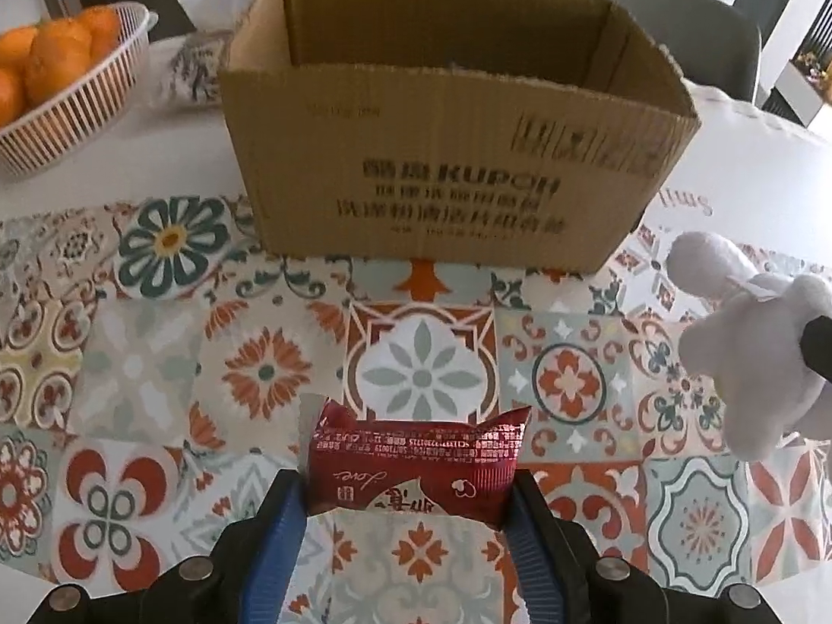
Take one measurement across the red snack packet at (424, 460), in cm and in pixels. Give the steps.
Physical size ≈ 4.9 cm
Edges: (309, 452), (515, 468)
Size in pixels = √((515 − 309)² + (468 − 452)²) = 207 px
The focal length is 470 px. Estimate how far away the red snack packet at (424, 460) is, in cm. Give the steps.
Depth = focal length × physical size ÷ size in pixels = 470 × 4.9 ÷ 207 = 11.1 cm
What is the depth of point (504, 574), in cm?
23.2
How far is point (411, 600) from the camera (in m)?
0.23
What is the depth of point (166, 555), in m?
0.22
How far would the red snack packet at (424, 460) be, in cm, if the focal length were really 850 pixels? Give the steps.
Depth = focal length × physical size ÷ size in pixels = 850 × 4.9 ÷ 207 = 20.1 cm
